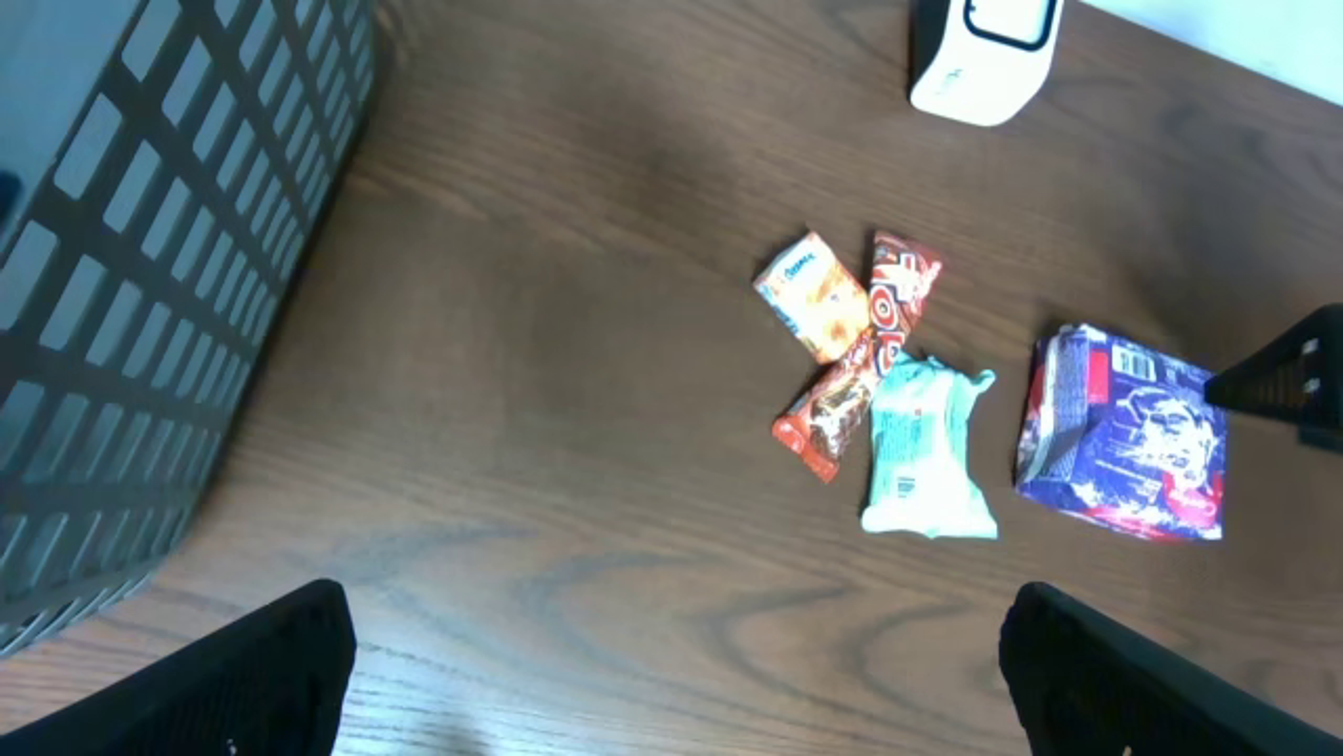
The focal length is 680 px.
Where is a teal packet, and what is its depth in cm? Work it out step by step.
Location: (926, 500)
Edge pixels: (928, 536), (940, 364)
Apparent size = sqrt((940 - 928)^2 + (536 - 364)^2) = 172 px
True size ≈ 11.2 cm
Distance from the camera = focal length * true size / apparent size = 680 * 11.2 / 172 = 44.3 cm
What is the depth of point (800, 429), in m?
0.44
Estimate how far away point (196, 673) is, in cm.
6.6
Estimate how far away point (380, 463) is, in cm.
38.9
